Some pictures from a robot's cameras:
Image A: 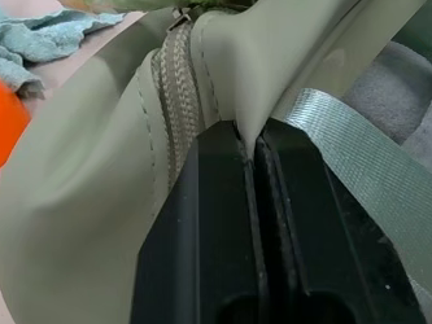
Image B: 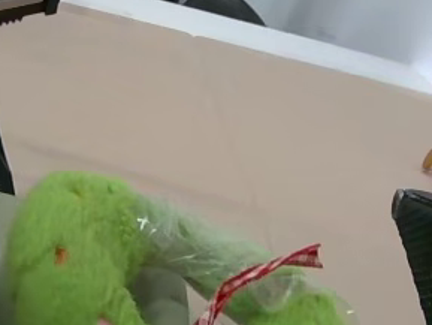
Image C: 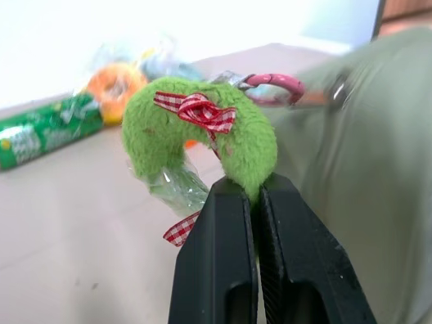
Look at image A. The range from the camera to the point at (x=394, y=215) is 11.2 centimetres.
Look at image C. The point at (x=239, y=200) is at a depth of 7.4 centimetres.
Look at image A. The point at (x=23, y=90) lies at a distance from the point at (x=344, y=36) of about 32.7 centimetres.
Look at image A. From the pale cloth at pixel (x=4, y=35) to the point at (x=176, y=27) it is 35.1 centimetres.
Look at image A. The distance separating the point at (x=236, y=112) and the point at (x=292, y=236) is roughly 4.0 centimetres.
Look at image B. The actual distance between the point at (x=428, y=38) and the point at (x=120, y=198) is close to 80.3 centimetres.
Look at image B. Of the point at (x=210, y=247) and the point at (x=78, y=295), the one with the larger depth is the point at (x=210, y=247).
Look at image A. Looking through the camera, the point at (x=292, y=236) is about 6.5 centimetres away.
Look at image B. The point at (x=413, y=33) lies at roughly 87.3 centimetres from the camera.
